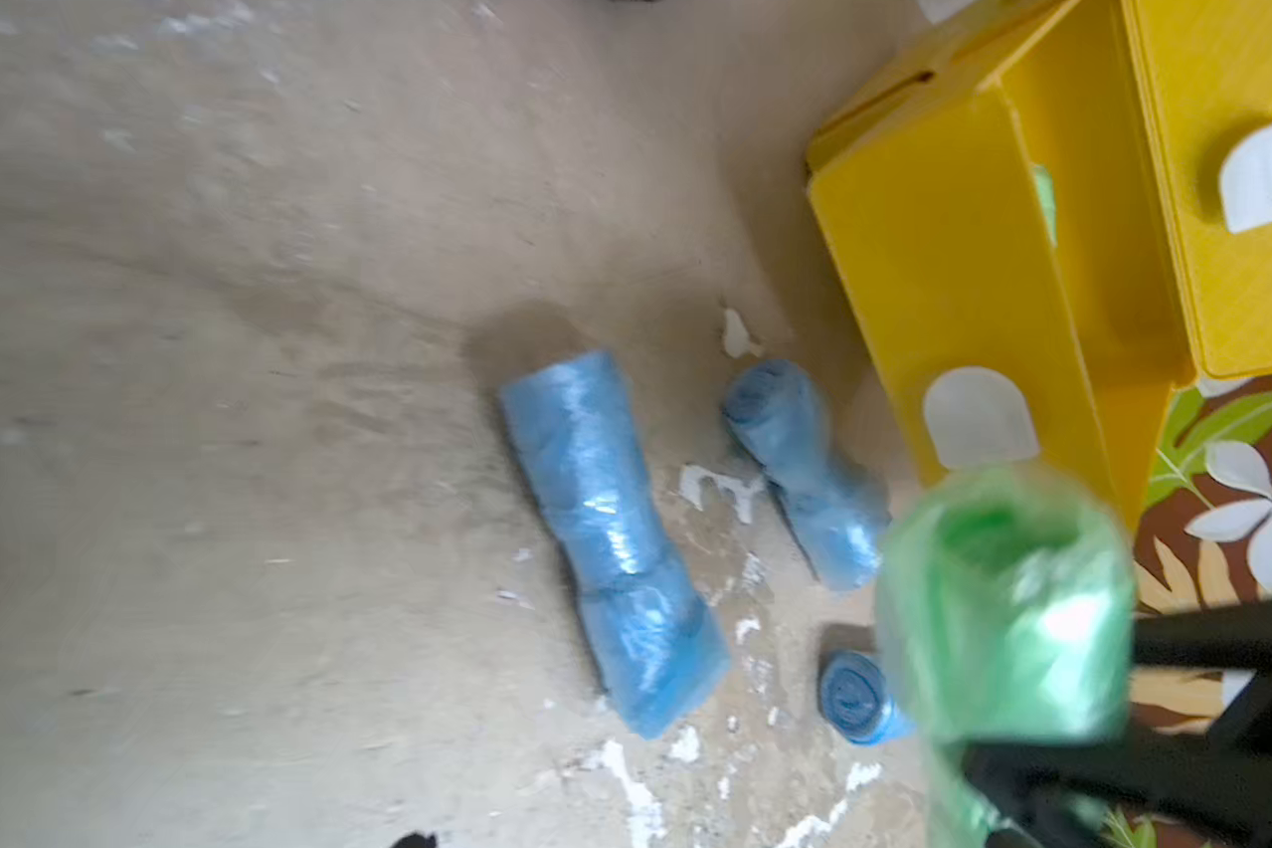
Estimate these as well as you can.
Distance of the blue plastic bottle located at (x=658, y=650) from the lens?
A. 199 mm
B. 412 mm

A

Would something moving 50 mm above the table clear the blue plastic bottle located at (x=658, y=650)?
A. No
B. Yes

B

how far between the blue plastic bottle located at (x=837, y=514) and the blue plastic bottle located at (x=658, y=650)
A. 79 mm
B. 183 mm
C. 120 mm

C

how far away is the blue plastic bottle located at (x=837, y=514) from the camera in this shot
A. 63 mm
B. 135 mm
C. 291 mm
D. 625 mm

C

